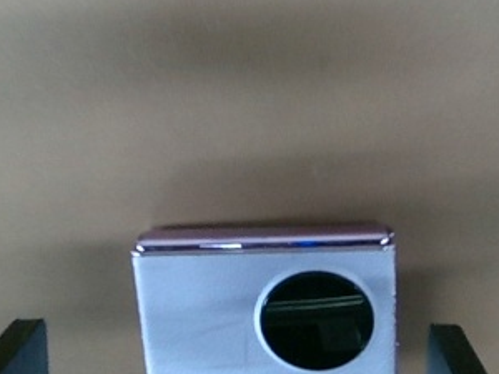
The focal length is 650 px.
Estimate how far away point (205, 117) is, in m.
0.183
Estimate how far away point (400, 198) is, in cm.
18.6
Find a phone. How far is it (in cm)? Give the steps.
Position in the image: (268, 319)
Opposite edges: (145, 354), (395, 354)
Apparent span = 395 − 145 = 250 px
True span ≈ 7.0 cm
Depth = focal length × true span / apparent span = 650 × 7.0 / 250 = 18.2 cm
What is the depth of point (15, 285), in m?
0.199
